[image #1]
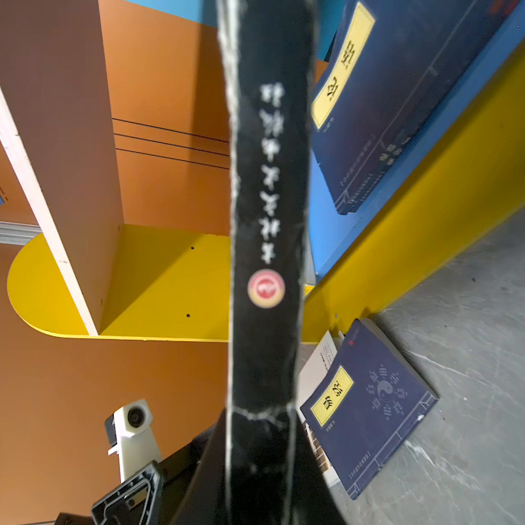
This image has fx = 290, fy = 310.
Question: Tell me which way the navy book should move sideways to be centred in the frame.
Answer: left

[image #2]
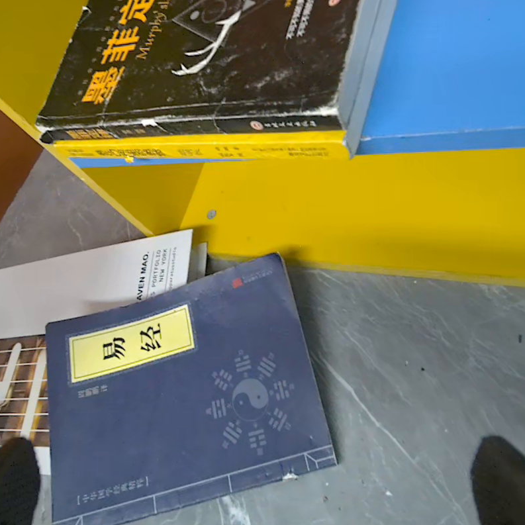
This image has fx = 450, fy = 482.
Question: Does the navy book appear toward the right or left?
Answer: left

